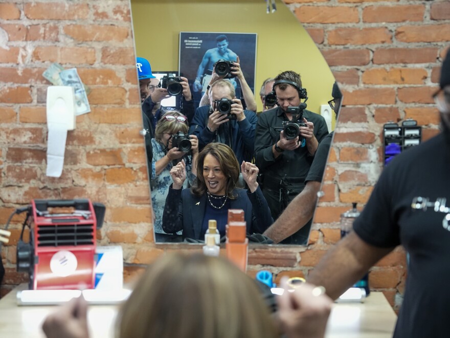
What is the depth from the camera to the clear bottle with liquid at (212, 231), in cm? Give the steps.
Edges: (215, 220), (216, 244)
True size across the view ~ 10.3 cm
Size in pixels = sqrt((216 - 215)**2 + (244 - 220)**2) = 24 px
Focal length ~ 590 px
Depth = focal length * true size / size in pixels = 590 * 10.3 / 24 = 253.2 cm
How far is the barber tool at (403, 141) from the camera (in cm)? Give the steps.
Edges: (386, 123), (386, 165)
True size across the view ~ 18.2 cm
Size in pixels = 165 - 123 = 42 px
Depth = focal length * true size / size in pixels = 590 * 18.2 / 42 = 255.7 cm
